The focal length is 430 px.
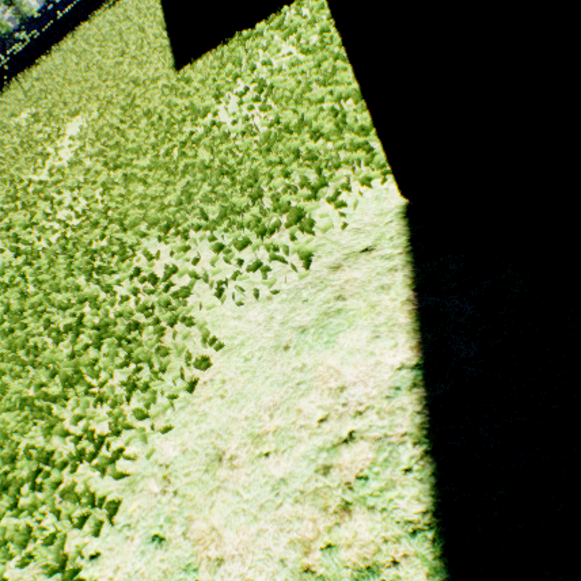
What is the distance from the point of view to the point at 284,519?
2.09m

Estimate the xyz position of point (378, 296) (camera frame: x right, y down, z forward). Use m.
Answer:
(0.52, 0.03, 2.70)

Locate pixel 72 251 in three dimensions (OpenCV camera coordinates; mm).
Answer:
(-2597, -462, 4947)

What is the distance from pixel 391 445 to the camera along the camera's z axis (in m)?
2.09

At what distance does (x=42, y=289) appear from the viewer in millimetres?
4729

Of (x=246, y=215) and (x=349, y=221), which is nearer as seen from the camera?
(x=349, y=221)

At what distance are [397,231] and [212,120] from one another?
3.36 m

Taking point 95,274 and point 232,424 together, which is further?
point 95,274

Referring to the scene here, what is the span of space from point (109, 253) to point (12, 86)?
71.5 ft

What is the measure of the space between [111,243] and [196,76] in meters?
3.65

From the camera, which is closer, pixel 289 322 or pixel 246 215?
pixel 289 322

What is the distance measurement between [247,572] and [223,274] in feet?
6.75

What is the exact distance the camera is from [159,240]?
13.8 ft

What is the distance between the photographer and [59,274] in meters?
4.77

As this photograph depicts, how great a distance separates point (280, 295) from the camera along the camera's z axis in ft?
9.93

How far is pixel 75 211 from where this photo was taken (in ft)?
19.0

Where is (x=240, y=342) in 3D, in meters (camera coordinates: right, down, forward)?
(-0.34, 0.35, 2.92)

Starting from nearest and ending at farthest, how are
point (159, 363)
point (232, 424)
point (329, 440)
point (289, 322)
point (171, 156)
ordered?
point (329, 440)
point (232, 424)
point (289, 322)
point (159, 363)
point (171, 156)

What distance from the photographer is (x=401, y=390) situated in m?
2.24

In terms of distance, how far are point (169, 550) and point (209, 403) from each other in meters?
0.81

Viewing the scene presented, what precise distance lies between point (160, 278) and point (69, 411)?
4.24 ft

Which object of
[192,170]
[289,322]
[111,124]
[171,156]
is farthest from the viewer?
[111,124]

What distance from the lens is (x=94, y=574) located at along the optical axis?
7.68ft
